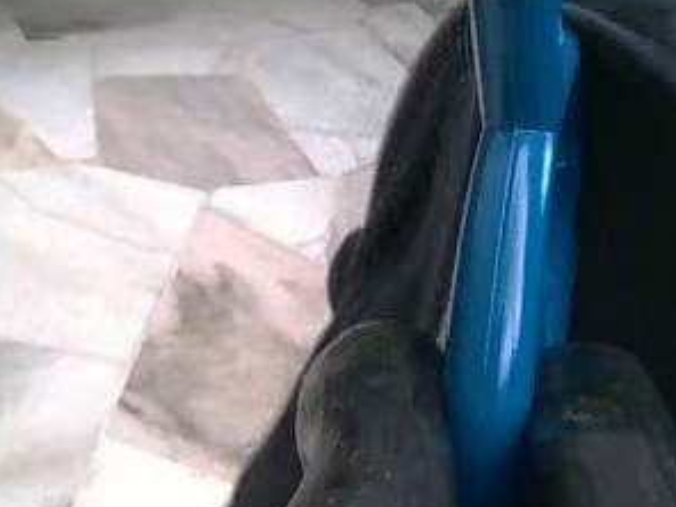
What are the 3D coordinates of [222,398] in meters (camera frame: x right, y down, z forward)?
(-0.128, 0.164, 1.024)

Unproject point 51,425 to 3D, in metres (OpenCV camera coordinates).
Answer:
(-0.301, 0.184, 0.972)

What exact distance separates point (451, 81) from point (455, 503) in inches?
3.65

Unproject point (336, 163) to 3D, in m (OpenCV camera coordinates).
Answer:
(0.001, -0.126, 1.341)

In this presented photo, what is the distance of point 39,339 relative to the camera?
1.051 m

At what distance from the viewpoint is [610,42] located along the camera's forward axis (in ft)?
0.335

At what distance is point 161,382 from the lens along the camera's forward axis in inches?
40.50

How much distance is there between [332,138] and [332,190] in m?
0.117

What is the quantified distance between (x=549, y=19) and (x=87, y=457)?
940 millimetres

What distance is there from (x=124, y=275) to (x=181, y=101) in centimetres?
35.7

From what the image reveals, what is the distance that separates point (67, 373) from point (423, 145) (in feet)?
3.053

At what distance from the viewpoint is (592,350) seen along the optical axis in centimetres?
9.0

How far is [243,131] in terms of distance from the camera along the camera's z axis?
4.476 ft

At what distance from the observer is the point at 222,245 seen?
1.193 m

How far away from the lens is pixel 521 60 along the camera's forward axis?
0.085 meters

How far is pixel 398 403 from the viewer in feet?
0.263

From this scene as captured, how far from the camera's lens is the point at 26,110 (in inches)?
52.17

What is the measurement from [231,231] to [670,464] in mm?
1154
